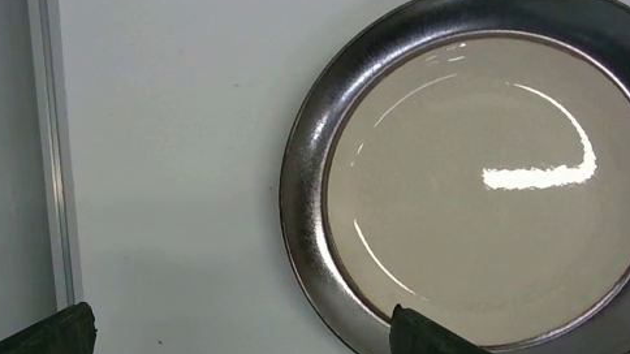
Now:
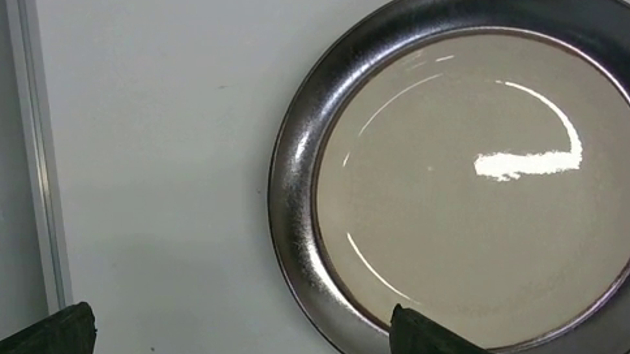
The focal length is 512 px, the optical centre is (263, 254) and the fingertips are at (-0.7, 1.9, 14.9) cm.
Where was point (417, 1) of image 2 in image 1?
[428, 5]
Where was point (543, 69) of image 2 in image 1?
[551, 72]
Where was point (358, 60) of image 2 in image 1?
[371, 60]
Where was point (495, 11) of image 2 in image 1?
[504, 14]
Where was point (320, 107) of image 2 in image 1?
[333, 105]
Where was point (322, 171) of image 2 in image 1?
[334, 167]
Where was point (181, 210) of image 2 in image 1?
[193, 205]
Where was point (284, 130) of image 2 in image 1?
[297, 127]
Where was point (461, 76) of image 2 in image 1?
[471, 77]
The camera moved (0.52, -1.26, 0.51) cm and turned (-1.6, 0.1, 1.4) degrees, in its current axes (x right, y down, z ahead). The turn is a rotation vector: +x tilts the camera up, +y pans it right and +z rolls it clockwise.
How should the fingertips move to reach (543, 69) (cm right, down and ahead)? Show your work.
Match in image 1: (551, 72)
Lens distortion: small
Corrected for the turn = (551, 72) rotated by (1.6, -0.1, -1.4) degrees = (548, 49)
Parallax in y = 49 − 69 = -20 px
Pixels from centre = 49 − 254 = -205 px
Depth = (focal length × move down − pixels from centre × move ahead) / parallax = (512 × (-1.26) − (-205) × 0.51) / (-20) = (-645.12 − (-104.55)) / (-20) = -540.57 / (-20) = 27.0 cm
Right of the camera ≈ 14.9 cm
Down from the camera ≈ -9.9 cm
From the fingertips = (right, down, depth) − fingertips = (14.9, -9.9, 27.0) − (-0.7, 1.9, 14.9) = (15.6, -11.8, 12.1) cm
Would closing now pinch that exact spot? no
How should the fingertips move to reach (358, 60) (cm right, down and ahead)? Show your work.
Match in image 1: (371, 60)
Lens distortion: small
Corrected for the turn = (371, 60) rotated by (1.6, -0.1, -1.4) degrees = (366, 41)
Parallax in y = 41 − 60 = -19 px
Pixels from centre = 41 − 254 = -213 px
Depth = (focal length × move down − pixels from centre × move ahead) / parallax = (512 × (-1.26) − (-213) × 0.51) / (-19) = (-645.12 − (-108.63)) / (-19) = -536.49 / (-19) = 28.2 cm
Right of the camera = (x − centre x) × depth / focal length = (358 − 263) × 28.2 / 512 = 5.2 cm
Down from the camera = (y − centre y) × depth / focal length = (60 − 254) × 28.2 / 512 = -10.7 cm
From the fingertips = (right, down, depth) − fingertips = (5.2, -10.7, 28.2) − (-0.7, 1.9, 14.9) = (5.9, -12.6, 13.3) cm
Would closing now pinch that exact spot? no
